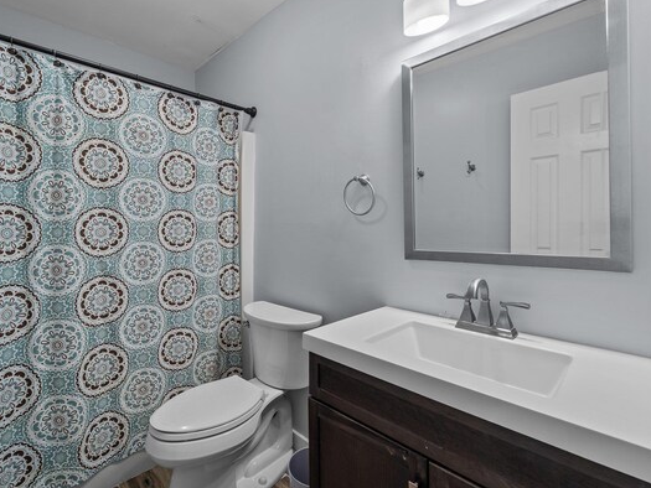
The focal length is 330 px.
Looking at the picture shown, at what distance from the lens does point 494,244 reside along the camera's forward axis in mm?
1144

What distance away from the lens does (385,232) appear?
4.61ft

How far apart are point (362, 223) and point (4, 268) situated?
1465mm

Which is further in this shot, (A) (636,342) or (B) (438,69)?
(B) (438,69)

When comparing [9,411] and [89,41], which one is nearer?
[9,411]

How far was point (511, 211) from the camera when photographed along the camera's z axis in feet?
3.67

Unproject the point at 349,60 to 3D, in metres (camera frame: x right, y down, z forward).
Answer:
(0.10, -0.83, 1.50)

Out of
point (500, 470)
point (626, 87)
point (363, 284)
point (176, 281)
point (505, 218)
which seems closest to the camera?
point (500, 470)

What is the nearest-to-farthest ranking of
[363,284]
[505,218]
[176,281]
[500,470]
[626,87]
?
[500,470], [626,87], [505,218], [363,284], [176,281]

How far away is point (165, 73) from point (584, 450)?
2.94 metres

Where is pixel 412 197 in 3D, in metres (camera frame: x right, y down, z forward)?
(0.33, -0.18, 1.31)

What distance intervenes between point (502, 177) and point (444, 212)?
21 cm

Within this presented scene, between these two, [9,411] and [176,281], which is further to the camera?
[176,281]

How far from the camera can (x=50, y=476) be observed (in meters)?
1.36

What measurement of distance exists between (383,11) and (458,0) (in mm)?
408

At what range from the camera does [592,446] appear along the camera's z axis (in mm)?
597

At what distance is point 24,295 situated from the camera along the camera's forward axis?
1273 millimetres

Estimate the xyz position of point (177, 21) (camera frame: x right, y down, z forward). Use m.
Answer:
(-0.91, -1.36, 1.94)

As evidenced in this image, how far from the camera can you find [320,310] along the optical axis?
5.42ft

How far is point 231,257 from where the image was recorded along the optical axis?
1.99 metres

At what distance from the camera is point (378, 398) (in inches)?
35.5

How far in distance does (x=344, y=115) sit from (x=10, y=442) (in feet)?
6.44

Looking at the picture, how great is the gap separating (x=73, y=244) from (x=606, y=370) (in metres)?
1.89
